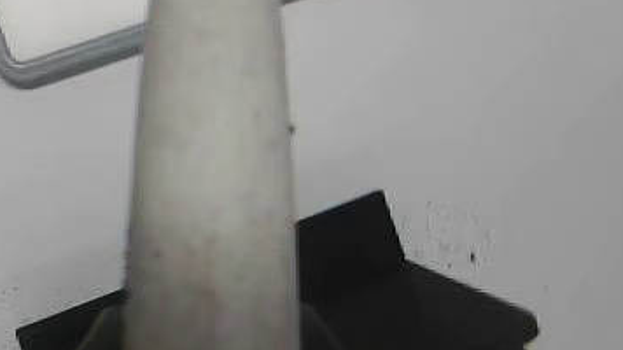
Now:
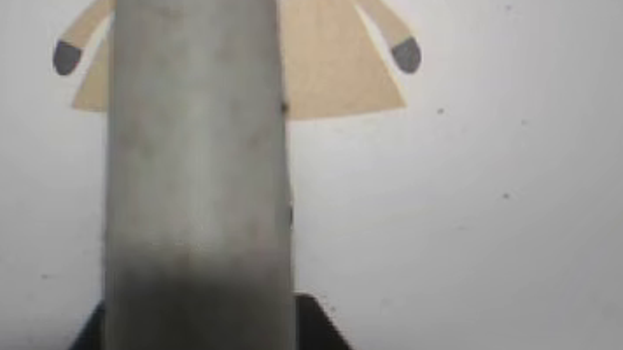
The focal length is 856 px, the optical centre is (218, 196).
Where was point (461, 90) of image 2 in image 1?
out of view
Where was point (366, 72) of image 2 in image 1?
out of view
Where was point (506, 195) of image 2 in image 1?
out of view
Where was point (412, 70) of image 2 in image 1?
out of view
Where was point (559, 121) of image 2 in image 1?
out of view
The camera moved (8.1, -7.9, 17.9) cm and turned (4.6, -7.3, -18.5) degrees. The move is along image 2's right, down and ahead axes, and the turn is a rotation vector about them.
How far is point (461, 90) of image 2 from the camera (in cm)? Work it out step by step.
In image 1: out of view, so can't triangulate
Depth by eye ≈ 15.3 cm
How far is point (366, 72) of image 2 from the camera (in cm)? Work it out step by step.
In image 1: out of view, so can't triangulate
Depth by eye ≈ 15.4 cm
